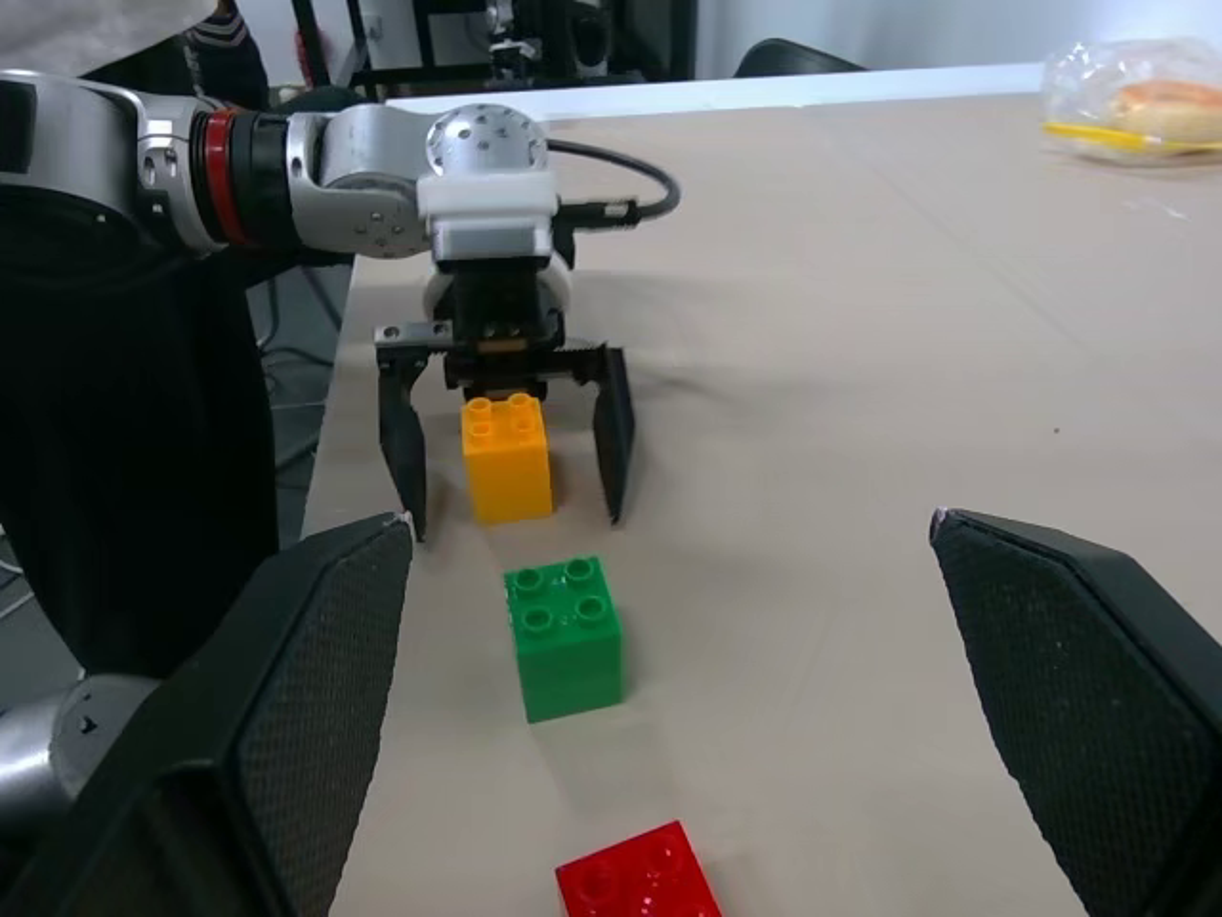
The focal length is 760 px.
the red cube @ (646, 877) to the orange-yellow cube @ (503, 430) straight line: 16.1 cm.
length estimate for the orange-yellow cube @ (503, 430): 4.6 cm.
the orange-yellow cube @ (503, 430) depth from viewpoint: 28.0 cm.
